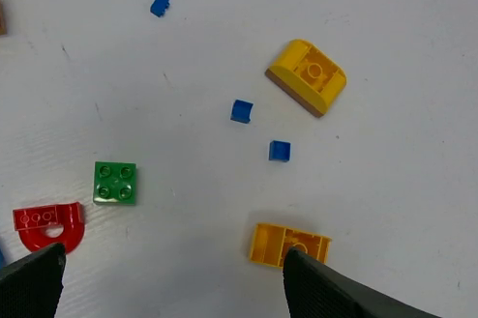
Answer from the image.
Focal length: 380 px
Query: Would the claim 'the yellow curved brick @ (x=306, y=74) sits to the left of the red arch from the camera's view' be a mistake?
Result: yes
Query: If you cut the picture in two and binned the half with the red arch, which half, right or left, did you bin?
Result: left
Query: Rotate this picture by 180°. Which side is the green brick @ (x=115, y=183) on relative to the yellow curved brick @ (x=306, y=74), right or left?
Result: right
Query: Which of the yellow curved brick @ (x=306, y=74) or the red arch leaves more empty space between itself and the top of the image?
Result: the red arch
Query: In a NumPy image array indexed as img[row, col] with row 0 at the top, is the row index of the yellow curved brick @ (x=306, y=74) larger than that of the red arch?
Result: no
